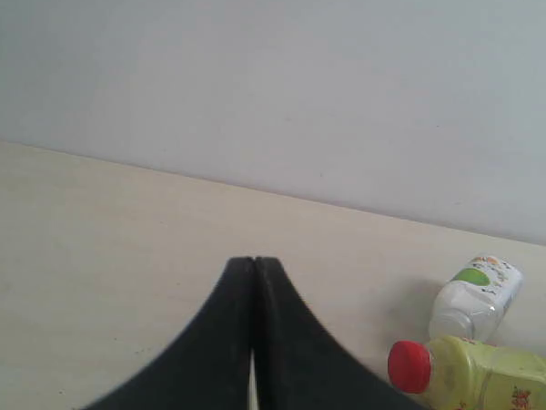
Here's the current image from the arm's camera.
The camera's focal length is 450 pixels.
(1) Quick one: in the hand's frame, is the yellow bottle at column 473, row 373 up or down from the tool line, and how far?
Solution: The gripper should go 19.8 cm down.
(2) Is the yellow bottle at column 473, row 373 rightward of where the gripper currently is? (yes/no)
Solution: yes
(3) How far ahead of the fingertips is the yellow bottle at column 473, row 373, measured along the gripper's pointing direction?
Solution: 17.3 cm along the approach axis.
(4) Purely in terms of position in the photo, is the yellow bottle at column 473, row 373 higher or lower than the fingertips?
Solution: In the photo, the yellow bottle at column 473, row 373 appears lower than the fingertips.
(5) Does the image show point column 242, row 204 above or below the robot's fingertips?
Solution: In the image, point column 242, row 204 is above the robot's fingertips.
